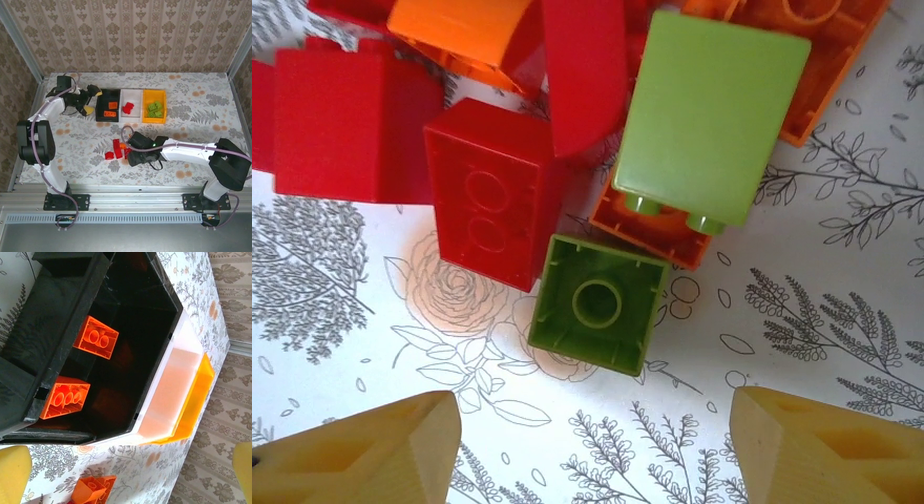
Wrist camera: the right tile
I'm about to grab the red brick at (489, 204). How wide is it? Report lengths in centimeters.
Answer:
3.6 centimeters
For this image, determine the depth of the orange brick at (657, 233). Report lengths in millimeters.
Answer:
111 millimeters
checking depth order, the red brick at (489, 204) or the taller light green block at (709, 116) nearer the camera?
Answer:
the taller light green block
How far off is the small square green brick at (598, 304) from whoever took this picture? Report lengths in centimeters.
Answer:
11.5 centimeters
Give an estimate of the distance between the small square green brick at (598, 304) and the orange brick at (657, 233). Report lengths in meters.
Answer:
0.026 meters
